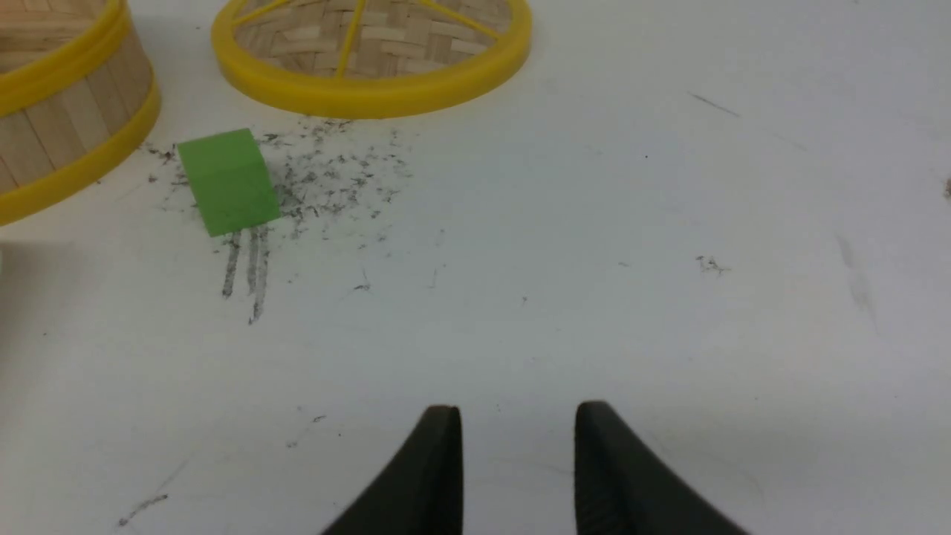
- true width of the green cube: 0.036 m
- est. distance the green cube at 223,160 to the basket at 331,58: 0.135 m
